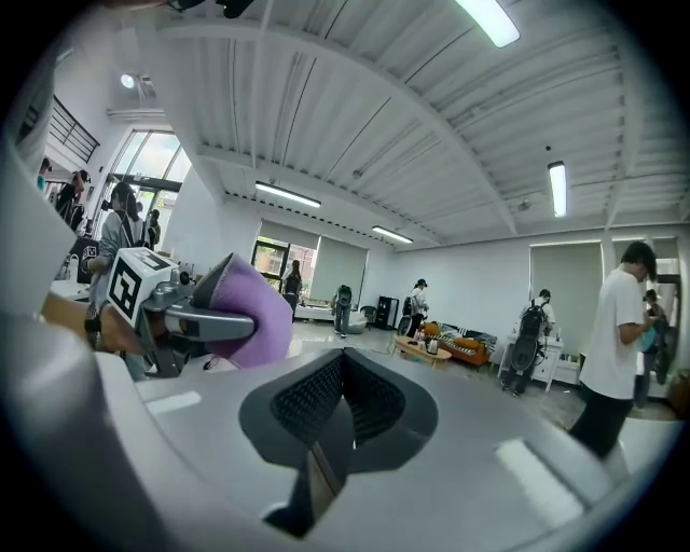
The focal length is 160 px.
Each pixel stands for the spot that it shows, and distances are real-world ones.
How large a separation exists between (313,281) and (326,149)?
352.2 centimetres

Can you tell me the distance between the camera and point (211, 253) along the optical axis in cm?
353.8

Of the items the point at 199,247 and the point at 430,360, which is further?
the point at 199,247

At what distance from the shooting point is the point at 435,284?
4116 millimetres

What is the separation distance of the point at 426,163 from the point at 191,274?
5.356 metres

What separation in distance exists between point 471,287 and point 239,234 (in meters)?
5.908

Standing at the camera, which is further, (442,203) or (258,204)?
(258,204)

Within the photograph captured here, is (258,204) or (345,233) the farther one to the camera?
(345,233)

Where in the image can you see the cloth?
[254, 309]

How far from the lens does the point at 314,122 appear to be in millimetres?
1502

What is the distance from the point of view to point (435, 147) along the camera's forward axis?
4.936ft

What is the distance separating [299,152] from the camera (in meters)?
2.035

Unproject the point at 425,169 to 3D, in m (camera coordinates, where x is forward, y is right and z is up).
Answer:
(1.912, 1.130, 1.328)

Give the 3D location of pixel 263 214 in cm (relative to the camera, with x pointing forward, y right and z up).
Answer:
(405.6, -214.4, 142.1)

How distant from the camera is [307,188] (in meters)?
2.567

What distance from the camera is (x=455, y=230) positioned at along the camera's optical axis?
11.113ft

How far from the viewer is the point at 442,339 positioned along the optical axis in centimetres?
304.3

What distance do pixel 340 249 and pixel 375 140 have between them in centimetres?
352.1
